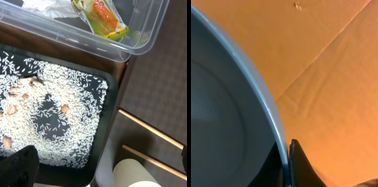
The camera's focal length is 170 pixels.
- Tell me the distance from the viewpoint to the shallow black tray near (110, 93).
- 29.1 cm
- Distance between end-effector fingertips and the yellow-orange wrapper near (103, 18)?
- 22.3 cm
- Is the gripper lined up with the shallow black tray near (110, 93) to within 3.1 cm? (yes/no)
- no
